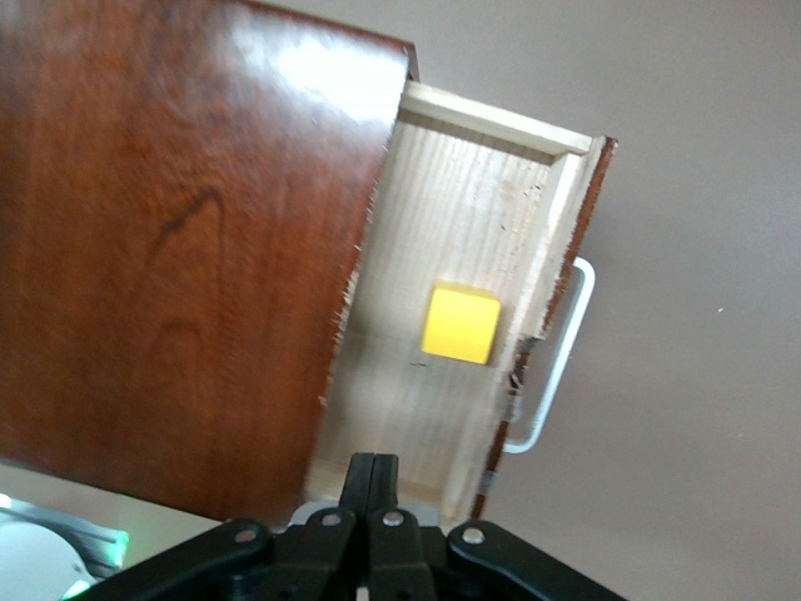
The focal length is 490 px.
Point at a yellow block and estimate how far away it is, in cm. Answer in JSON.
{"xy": [463, 312], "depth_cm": 35.2}
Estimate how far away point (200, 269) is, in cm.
31.5
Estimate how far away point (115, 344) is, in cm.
32.9
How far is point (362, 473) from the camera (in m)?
0.145
